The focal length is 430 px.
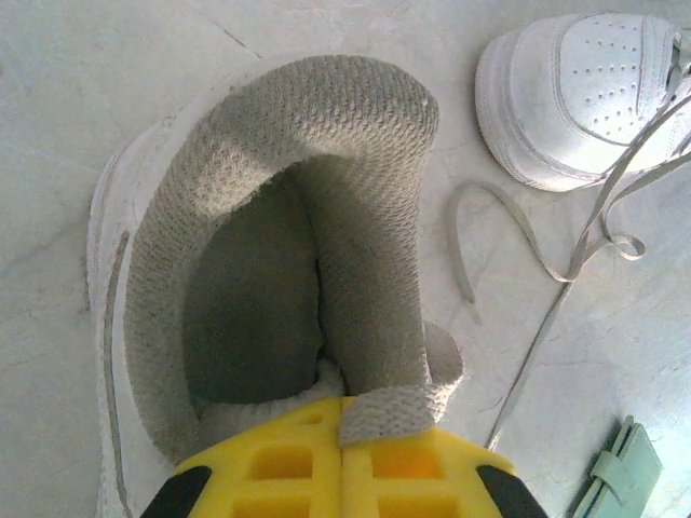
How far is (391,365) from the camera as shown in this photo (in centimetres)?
10.5

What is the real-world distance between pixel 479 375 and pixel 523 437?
6.9 centimetres

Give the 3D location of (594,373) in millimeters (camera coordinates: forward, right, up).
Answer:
(334, 203, -90)

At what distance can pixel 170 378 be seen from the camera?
8.2 centimetres

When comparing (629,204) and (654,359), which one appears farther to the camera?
(654,359)

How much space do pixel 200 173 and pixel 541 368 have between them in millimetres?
297

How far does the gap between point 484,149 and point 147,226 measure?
227 mm

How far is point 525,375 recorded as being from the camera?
286 mm

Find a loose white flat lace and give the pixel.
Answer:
[460,270]

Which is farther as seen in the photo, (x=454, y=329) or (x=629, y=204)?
(x=629, y=204)

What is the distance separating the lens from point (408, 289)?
10.4 cm

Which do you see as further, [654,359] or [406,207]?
[654,359]

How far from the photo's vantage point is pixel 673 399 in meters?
0.415

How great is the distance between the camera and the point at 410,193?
9.1 cm

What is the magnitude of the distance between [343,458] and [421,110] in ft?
0.194

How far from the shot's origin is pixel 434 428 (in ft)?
0.247

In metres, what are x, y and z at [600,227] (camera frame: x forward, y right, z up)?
(0.328, 0.204, 0.026)

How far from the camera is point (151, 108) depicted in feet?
0.518
